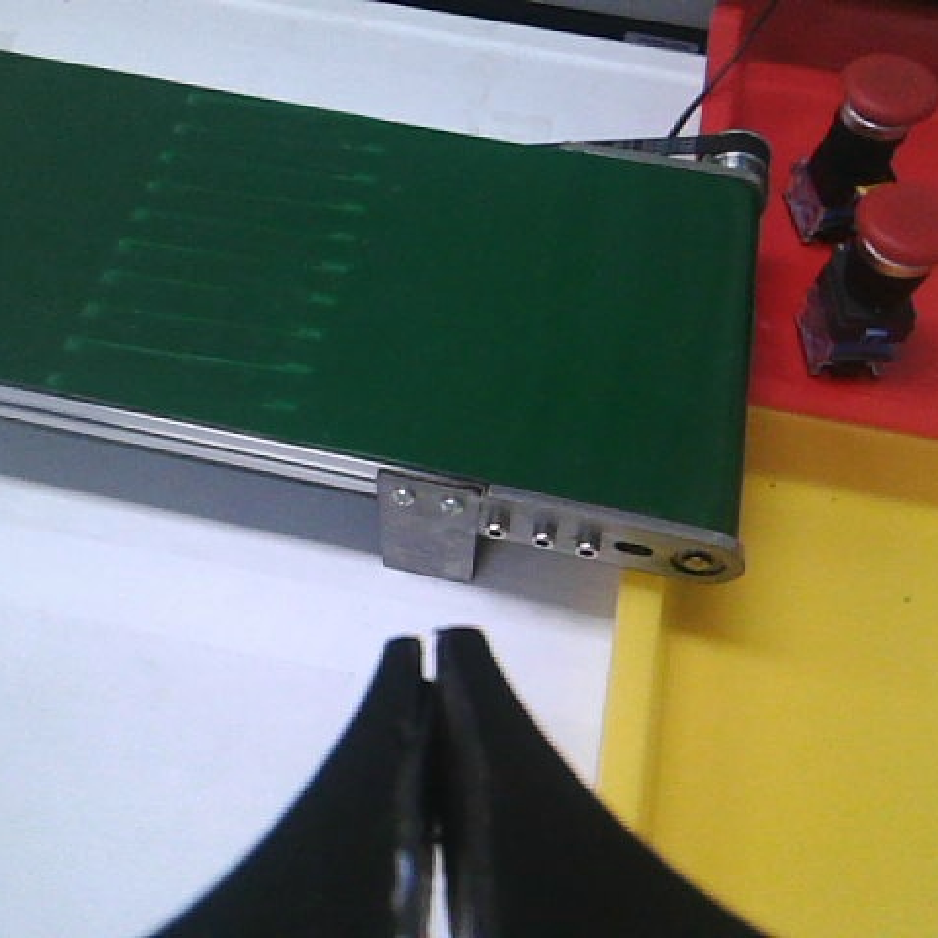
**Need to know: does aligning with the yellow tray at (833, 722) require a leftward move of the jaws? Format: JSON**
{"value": false}

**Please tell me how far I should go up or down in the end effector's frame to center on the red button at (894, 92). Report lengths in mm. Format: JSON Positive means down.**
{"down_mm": -67}

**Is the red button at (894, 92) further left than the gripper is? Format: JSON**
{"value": false}

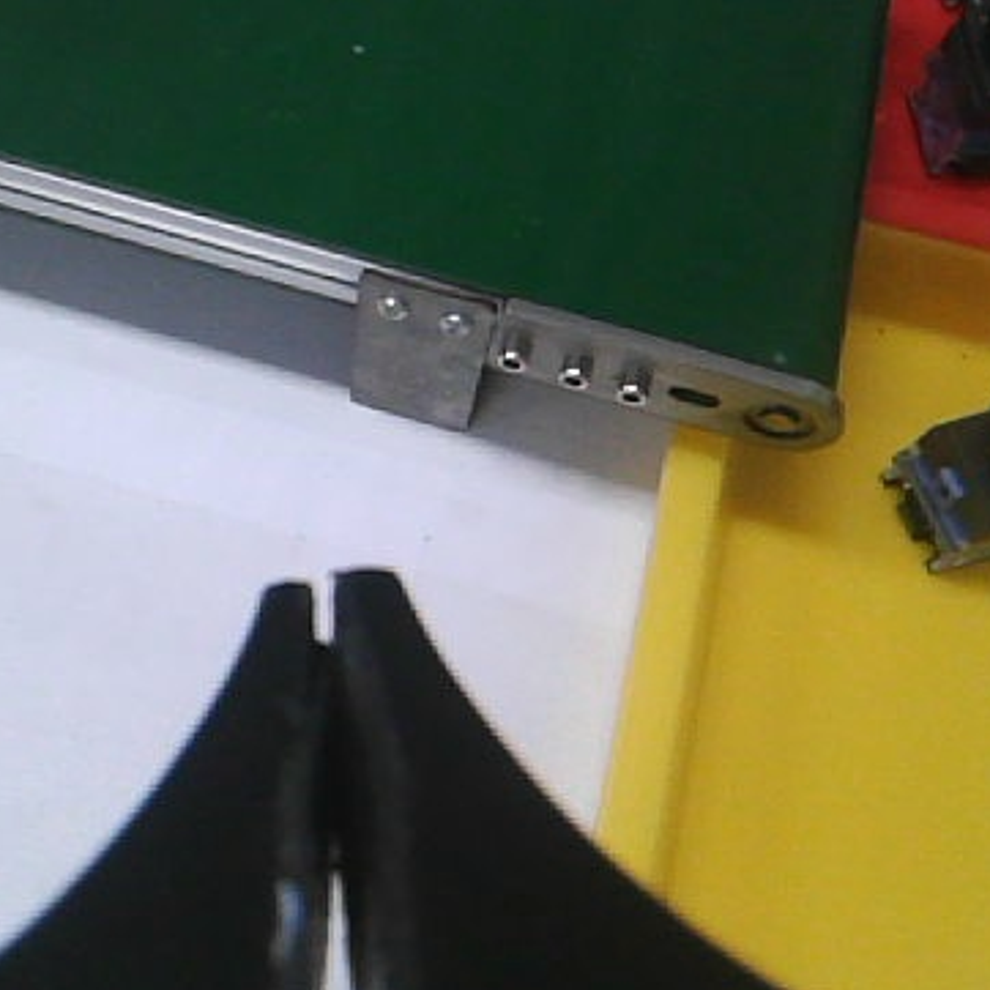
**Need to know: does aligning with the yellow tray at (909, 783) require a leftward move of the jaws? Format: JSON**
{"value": false}

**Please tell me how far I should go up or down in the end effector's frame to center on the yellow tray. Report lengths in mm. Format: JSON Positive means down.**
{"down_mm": 149}

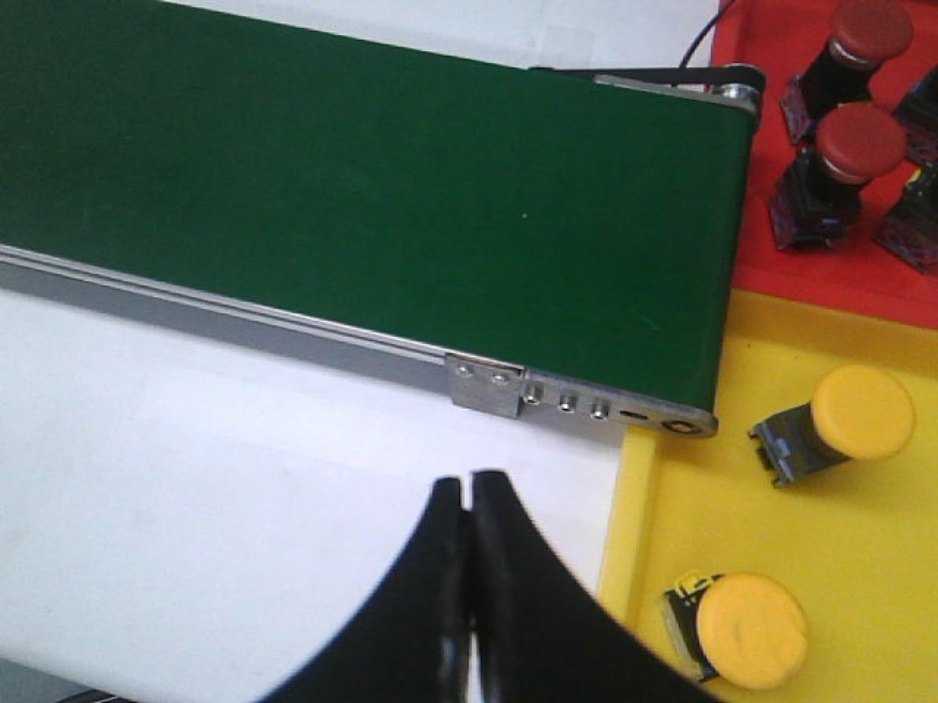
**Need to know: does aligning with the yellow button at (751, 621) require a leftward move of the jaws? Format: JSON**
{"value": false}

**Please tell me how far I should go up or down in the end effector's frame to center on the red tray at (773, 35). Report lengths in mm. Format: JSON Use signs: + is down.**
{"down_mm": -86}

